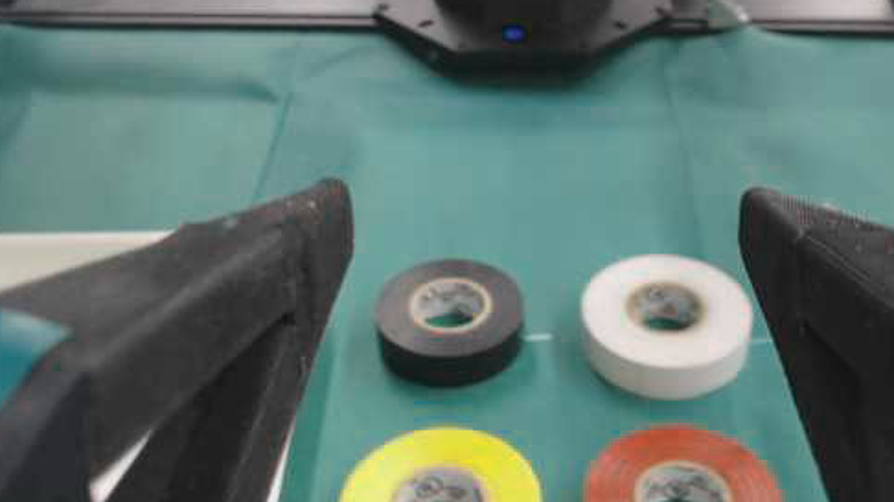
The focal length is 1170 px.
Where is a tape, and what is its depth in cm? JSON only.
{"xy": [427, 477], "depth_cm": 44.8}
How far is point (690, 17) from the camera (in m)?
0.811
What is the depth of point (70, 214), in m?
0.633
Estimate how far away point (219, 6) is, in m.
0.849
